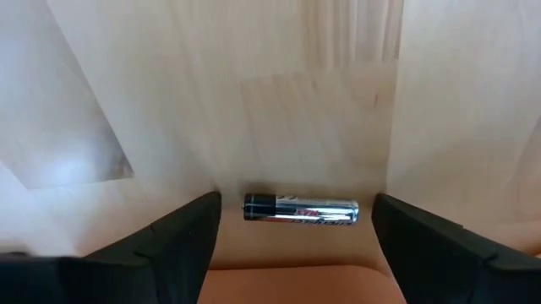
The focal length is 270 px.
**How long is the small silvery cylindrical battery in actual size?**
About 41 millimetres, I think.

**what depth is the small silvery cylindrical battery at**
About 97 millimetres.

